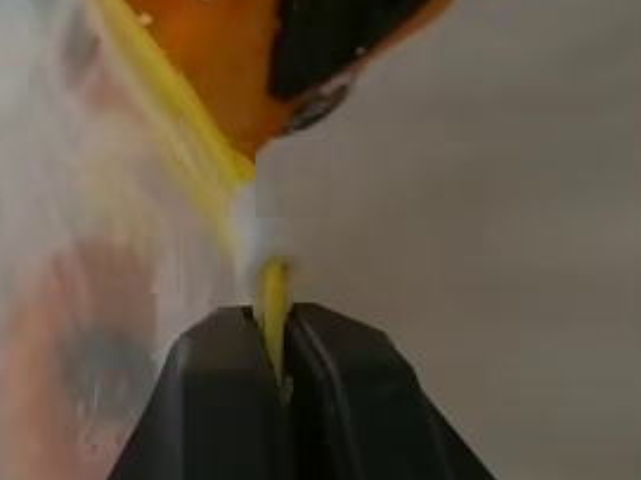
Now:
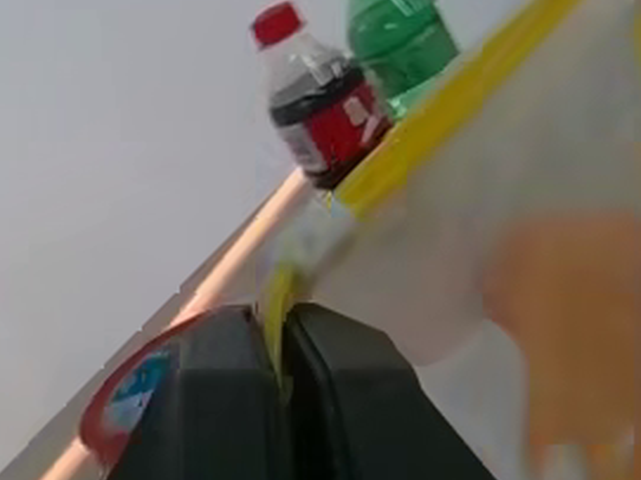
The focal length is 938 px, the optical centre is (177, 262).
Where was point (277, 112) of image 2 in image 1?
out of view
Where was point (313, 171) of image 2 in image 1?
out of view
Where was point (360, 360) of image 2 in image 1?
on the gripper
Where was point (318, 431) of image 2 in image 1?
on the gripper
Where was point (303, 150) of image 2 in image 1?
out of view
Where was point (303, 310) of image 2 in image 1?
on the gripper
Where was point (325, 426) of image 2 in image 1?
on the gripper
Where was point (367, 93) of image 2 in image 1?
out of view
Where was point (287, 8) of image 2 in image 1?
out of view
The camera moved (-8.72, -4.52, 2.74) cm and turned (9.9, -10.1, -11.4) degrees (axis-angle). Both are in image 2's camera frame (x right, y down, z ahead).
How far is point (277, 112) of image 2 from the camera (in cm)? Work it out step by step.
Match in image 1: out of view, so can't triangulate
Depth by eye ~ 52.6 cm
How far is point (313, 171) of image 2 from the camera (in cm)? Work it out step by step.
Match in image 1: out of view, so can't triangulate
Depth by eye ~ 53.2 cm
